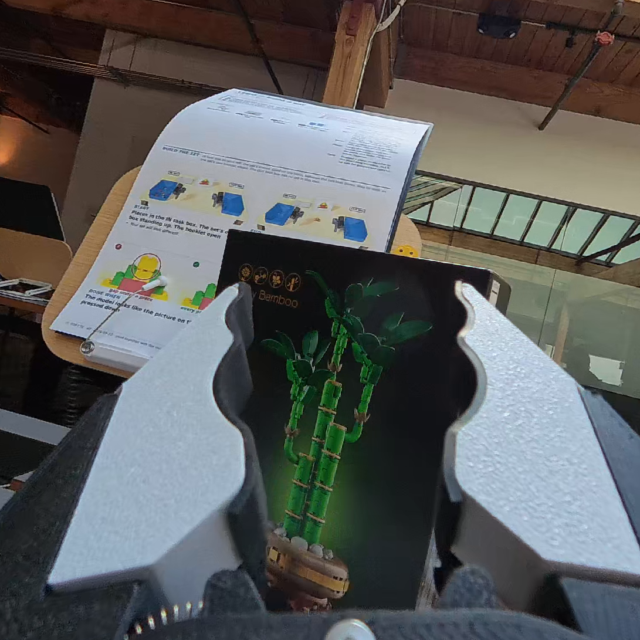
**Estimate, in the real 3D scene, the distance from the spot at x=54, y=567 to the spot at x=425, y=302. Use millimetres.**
224mm

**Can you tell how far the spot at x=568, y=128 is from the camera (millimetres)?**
3836mm

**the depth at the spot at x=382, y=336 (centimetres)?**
27.4cm

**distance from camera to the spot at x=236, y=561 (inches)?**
2.9in

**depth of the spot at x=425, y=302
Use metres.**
0.263m

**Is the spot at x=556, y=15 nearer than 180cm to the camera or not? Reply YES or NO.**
NO

